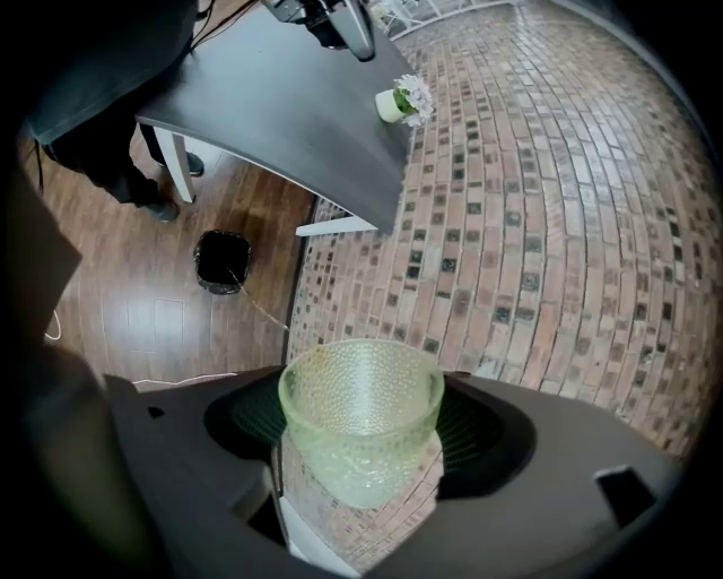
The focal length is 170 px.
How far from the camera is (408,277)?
0.593 m

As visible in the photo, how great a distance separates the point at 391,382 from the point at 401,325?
0.511 m

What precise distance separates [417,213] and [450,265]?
0.239 metres

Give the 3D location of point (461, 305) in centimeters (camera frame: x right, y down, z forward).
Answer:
(29.6, 5.9, 46.2)

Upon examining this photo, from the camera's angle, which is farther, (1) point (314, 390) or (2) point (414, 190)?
(2) point (414, 190)

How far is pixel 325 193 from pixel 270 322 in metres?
0.984

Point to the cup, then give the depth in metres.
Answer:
[359,414], 0.099 metres

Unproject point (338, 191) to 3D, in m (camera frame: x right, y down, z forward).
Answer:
(-0.066, -0.268, 0.448)

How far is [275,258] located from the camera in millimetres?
1056

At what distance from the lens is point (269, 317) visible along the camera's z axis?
107.7 cm

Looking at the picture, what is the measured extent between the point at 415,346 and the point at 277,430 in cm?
54.3

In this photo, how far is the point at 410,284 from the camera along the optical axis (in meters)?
0.583

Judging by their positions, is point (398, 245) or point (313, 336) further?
point (313, 336)

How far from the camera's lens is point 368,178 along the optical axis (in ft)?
1.695

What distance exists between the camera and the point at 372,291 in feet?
2.276

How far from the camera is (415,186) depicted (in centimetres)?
61.2

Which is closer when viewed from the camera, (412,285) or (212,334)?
(412,285)

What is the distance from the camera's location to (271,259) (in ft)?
3.414
